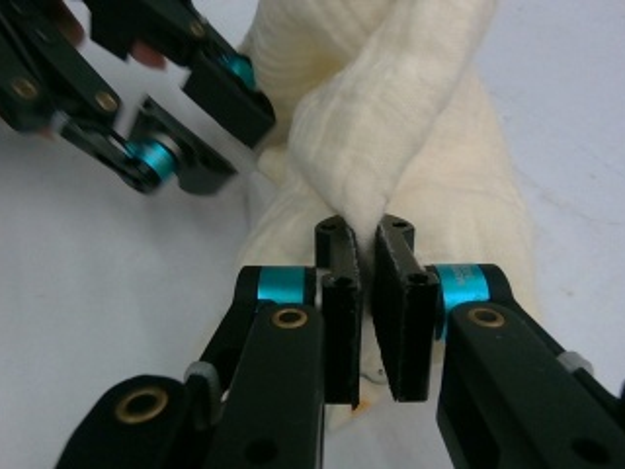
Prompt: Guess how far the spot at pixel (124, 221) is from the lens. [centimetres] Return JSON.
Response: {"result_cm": 20.4}

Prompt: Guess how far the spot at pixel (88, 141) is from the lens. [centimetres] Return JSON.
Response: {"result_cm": 14.4}

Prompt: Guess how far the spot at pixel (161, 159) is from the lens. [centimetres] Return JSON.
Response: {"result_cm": 15.3}

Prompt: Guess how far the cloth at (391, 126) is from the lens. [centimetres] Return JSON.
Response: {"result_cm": 10.0}

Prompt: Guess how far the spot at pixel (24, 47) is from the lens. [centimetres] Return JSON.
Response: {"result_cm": 13.8}

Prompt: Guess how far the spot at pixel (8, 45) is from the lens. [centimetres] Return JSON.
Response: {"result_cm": 13.4}

